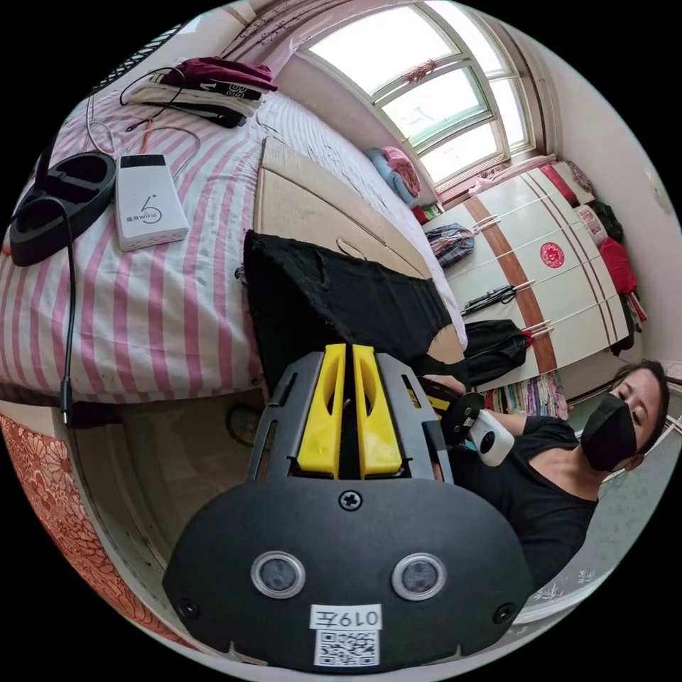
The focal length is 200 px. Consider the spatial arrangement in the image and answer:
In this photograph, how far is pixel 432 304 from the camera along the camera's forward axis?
40.75 inches

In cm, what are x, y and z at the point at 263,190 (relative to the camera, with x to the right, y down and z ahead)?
(-18.8, -36.4, 36.4)

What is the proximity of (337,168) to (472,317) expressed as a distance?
2.713 meters

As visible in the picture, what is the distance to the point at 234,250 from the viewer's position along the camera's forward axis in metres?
0.273

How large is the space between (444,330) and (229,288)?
3.644ft

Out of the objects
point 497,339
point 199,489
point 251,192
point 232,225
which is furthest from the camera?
point 497,339

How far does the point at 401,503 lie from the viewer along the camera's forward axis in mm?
45

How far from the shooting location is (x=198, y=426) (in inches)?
26.38

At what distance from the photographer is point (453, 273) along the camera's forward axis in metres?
2.833

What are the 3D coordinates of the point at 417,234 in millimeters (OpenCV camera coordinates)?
(784, -1185, 1864)

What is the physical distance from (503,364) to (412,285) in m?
2.340

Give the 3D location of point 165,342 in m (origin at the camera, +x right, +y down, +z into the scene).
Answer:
(-0.213, -0.005, 0.181)

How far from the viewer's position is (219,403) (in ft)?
2.518

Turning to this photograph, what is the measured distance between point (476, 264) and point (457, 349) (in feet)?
7.575

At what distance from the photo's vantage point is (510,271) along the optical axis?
7.249 feet

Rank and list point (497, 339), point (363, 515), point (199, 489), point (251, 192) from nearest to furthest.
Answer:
point (363, 515)
point (251, 192)
point (199, 489)
point (497, 339)

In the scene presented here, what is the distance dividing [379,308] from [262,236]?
13.60 inches

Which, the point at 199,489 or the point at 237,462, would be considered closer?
the point at 199,489

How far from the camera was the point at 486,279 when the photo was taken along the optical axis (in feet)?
8.109

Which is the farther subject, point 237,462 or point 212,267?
point 237,462

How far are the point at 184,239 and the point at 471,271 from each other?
344.2 cm

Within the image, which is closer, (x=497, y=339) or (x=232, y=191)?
(x=232, y=191)

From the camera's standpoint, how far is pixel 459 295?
9.133 feet
